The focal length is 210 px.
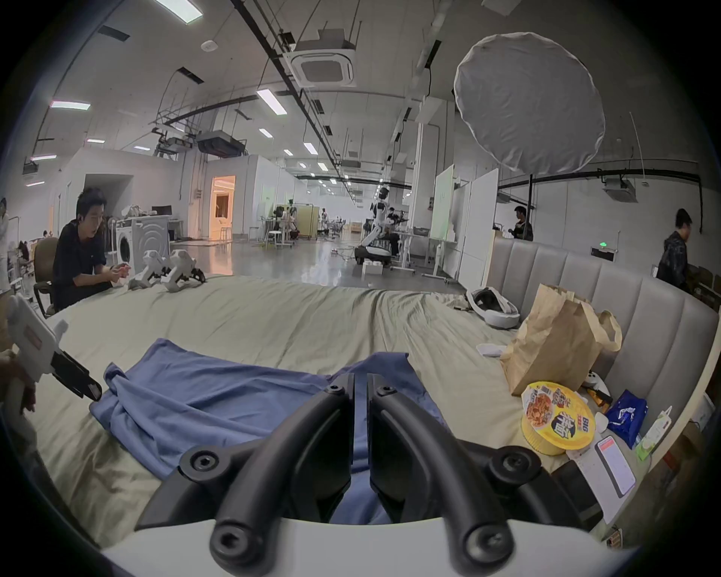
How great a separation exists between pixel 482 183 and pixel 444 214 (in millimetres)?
1156

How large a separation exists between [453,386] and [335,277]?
2.975m

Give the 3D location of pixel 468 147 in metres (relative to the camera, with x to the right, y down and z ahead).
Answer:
(3.435, -4.515, 5.282)

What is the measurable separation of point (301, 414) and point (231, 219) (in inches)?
305.21

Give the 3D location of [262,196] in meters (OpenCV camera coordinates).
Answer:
(-3.248, -3.069, 6.206)

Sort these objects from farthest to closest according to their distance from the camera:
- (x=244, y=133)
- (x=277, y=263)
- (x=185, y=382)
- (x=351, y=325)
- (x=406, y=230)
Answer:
(x=244, y=133), (x=406, y=230), (x=277, y=263), (x=351, y=325), (x=185, y=382)

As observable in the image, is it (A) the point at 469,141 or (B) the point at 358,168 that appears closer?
(A) the point at 469,141

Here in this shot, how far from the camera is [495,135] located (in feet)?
2.611

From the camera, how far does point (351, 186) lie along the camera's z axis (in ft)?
21.669

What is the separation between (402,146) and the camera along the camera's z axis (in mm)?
5922

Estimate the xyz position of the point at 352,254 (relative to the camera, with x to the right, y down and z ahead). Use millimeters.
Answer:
(-181, -796, 4917)

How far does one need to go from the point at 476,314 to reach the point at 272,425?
2.751 ft

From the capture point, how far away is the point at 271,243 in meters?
5.608

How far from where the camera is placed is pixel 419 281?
3.418 metres

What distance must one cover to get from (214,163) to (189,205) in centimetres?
170.9

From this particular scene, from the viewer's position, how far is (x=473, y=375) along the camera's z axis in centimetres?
43.9

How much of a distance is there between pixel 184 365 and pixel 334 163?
7.762m

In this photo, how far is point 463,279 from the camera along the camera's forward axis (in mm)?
3127

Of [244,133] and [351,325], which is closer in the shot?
[351,325]

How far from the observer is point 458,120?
493.0 centimetres

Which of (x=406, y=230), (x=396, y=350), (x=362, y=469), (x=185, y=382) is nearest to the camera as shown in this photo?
(x=362, y=469)

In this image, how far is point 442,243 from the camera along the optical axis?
3.968m

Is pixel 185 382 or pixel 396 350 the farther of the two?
pixel 396 350
